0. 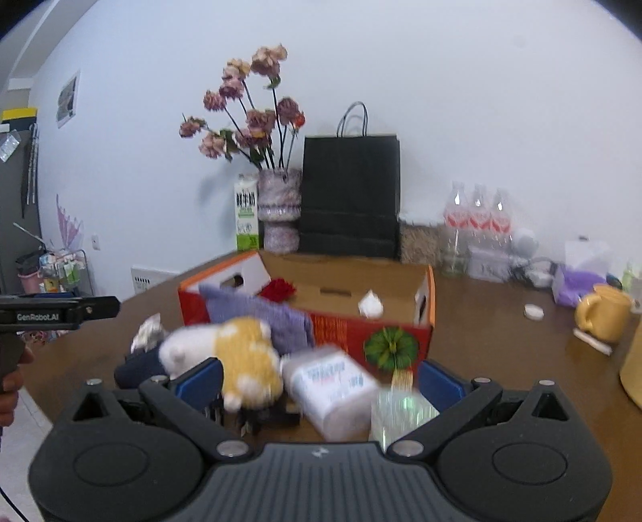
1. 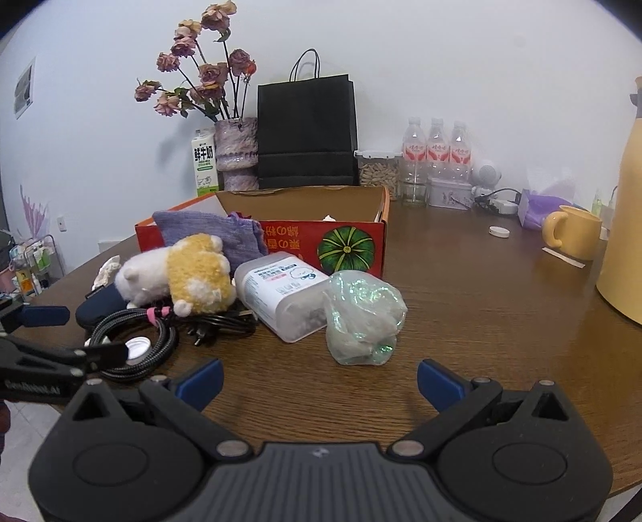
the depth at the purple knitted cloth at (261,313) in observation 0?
30.2 centimetres.
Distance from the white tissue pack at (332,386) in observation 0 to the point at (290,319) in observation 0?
Best guess: 7.7 centimetres.
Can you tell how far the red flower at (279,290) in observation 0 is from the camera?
49.8 centimetres or so.
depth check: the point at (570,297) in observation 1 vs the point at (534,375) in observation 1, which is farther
The point at (570,297) in observation 1, by depth.
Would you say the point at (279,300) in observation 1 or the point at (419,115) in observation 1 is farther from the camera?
It's the point at (419,115) in observation 1.
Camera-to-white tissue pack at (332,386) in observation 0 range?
Estimated at 24.6 centimetres.
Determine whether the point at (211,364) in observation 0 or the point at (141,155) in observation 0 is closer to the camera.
The point at (211,364) in observation 0, by the look of it.
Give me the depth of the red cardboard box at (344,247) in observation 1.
30.2 centimetres from the camera.
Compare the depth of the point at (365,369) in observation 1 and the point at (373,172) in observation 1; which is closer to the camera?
The point at (365,369) in observation 1, I think.
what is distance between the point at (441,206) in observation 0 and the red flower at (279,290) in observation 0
It's about 52.3 centimetres.
